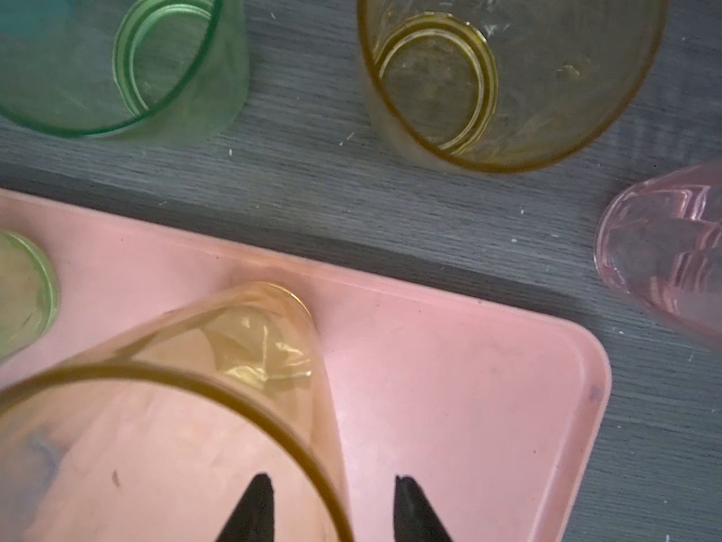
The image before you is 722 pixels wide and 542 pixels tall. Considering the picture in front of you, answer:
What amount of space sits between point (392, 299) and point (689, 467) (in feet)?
0.67

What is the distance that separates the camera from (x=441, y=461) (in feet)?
0.74

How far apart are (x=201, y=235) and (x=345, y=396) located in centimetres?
11.1

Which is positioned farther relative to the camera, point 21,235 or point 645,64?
point 21,235

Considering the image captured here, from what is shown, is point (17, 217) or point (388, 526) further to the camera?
point (388, 526)

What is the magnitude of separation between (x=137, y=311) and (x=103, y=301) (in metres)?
0.02

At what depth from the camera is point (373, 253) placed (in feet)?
0.68

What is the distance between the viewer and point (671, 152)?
0.691 feet

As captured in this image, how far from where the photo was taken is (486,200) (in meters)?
0.21

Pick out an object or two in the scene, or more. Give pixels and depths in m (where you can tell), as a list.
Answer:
- green tumbler [75,25]
- salmon-pink tray [465,404]: 0.221 m
- tall orange tumbler [165,434]
- grey table [705,494]: 0.245 m
- amber tumbler [513,43]

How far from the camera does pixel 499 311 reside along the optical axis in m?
0.21

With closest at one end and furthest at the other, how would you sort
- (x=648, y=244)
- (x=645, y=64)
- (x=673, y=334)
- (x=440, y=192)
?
(x=645, y=64) → (x=648, y=244) → (x=440, y=192) → (x=673, y=334)

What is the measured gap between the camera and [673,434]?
0.777 ft

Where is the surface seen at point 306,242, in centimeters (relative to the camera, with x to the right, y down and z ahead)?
(-2.9, -1.4, 20.2)

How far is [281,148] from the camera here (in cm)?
19.4

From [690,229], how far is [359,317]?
14.0 cm

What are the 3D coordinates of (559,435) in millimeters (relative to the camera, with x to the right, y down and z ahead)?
(112, 88, 229)

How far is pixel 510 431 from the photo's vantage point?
0.23 m
